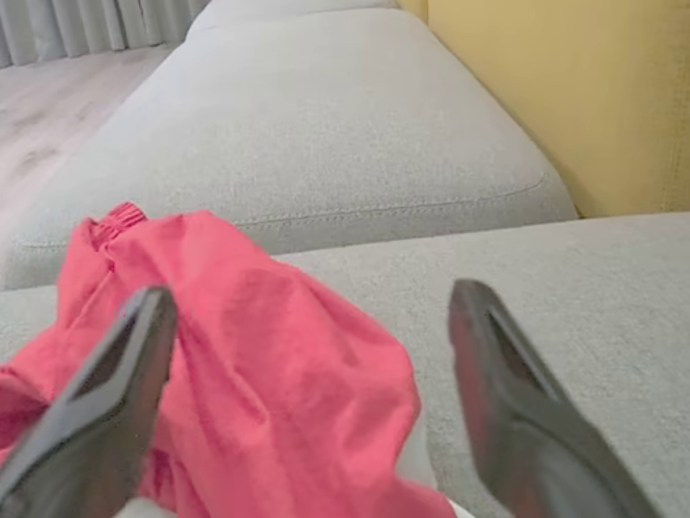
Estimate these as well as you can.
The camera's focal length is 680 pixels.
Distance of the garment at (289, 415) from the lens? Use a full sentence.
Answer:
The camera sees the garment at (289, 415) at a depth of 0.22 m.
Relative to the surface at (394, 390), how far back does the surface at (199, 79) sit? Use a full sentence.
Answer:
Along the viewing axis, the surface at (199, 79) lies beyond the surface at (394, 390) by 0.77 m.
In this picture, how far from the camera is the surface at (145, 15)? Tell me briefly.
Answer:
The camera depth at the surface at (145, 15) is 3.43 m.
